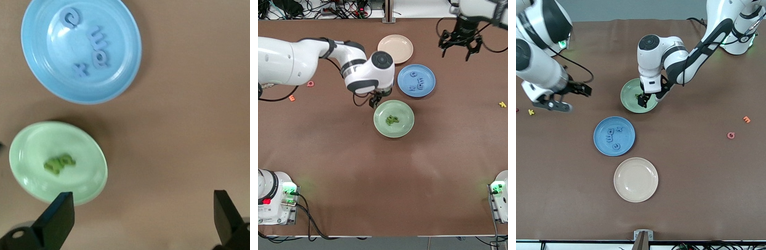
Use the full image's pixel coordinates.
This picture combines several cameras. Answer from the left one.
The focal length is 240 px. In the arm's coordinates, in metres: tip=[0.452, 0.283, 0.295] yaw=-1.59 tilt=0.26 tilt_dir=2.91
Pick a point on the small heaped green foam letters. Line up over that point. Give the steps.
Small heaped green foam letters: at (60, 162)
Spot straight below the gripper: (161, 83)
Error right in the image ≈ -0.206 m
Error up in the image ≈ -0.162 m
Image right, in the arm's axes = (cos(yaw), sin(yaw)) = (cos(-1.59), sin(-1.59)) = (-0.019, -1.000)
Image up, in the arm's axes = (-sin(yaw), cos(yaw)) = (1.000, -0.019)
Move = error right · image right + error up · image up = -0.206 · (-0.019, -1.000) + (-0.162) · (1.000, -0.019) = (-0.158, 0.209) m
Target = tip + move = (0.452, 0.283) + (-0.158, 0.209) = (0.294, 0.492) m
Distance to move = √((-0.158)² + 0.209²) = 0.262 m
Lined up already (within 0.02 m)? 0.262 ≥ 0.02, so no
